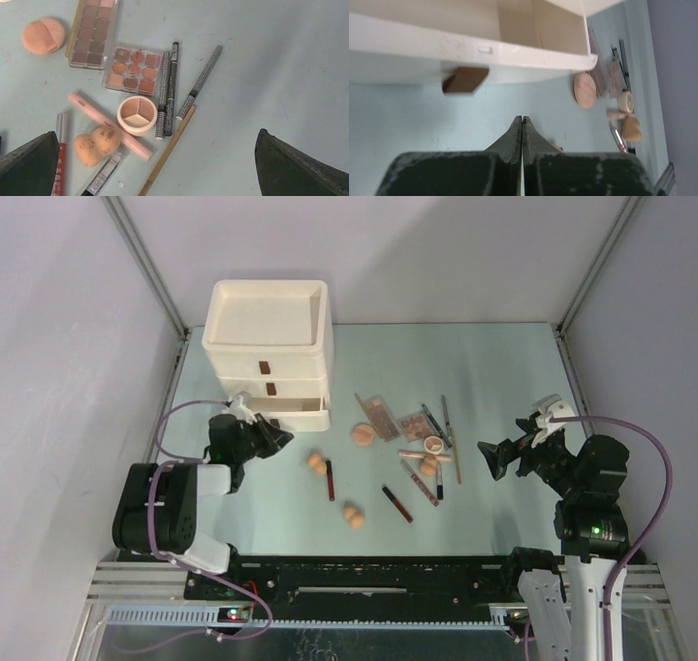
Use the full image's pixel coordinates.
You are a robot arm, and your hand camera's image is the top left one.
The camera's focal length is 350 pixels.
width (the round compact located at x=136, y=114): 5.0 centimetres
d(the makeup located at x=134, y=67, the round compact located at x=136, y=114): 7.5 centimetres
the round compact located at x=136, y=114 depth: 43.1 centimetres
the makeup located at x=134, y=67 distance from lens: 47.3 centimetres
